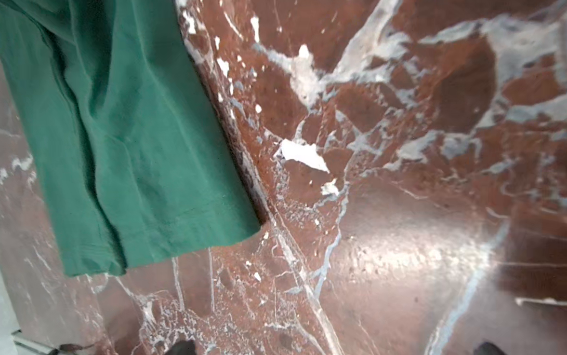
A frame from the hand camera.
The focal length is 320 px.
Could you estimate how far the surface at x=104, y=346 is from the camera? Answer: Measured from the camera, the surface at x=104, y=346 is 38.7 centimeters away.
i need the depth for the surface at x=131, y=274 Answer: The distance from the camera to the surface at x=131, y=274 is 30.1 centimeters.
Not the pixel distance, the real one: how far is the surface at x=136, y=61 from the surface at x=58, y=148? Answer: In the real scene, the surface at x=136, y=61 and the surface at x=58, y=148 are separated by 16.1 centimeters, point to point.
